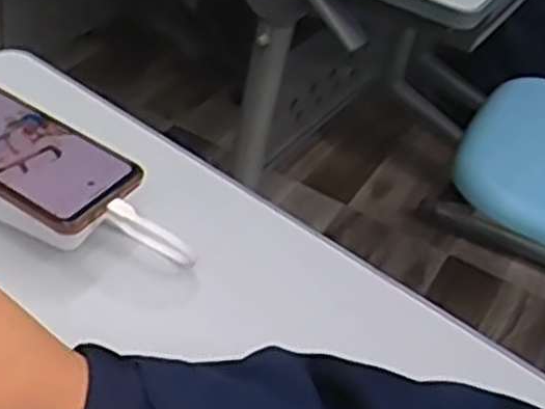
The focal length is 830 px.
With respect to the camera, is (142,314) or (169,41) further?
(169,41)

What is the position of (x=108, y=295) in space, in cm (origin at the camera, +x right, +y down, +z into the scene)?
(-9.9, 5.5, 49.8)

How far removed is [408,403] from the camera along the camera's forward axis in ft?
1.287

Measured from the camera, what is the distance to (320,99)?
1.383 meters

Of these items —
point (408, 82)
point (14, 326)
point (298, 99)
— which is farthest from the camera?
point (408, 82)

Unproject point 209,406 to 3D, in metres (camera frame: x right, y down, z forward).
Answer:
(-0.025, 0.079, 0.331)

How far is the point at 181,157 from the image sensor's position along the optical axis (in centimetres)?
60.6

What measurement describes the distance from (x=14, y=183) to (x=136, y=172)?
7.8cm

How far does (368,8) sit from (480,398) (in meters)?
0.631

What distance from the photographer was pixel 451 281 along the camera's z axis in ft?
4.974

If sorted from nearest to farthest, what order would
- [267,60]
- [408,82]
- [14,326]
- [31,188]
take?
[14,326]
[31,188]
[267,60]
[408,82]

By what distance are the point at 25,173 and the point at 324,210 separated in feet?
3.465

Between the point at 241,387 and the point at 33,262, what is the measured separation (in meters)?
0.198

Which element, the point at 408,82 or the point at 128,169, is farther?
the point at 408,82

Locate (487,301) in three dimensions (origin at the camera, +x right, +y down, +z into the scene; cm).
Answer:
(36.6, 16.6, 152.0)

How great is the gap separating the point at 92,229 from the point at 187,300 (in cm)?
7.7

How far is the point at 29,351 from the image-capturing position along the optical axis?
1.004 feet

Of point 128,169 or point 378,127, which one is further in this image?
point 378,127

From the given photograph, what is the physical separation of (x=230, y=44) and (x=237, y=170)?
56.5cm

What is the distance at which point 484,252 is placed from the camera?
5.195 ft

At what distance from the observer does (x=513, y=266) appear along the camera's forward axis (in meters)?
1.573

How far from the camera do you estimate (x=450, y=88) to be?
174.4 cm

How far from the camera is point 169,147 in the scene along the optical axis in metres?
0.611
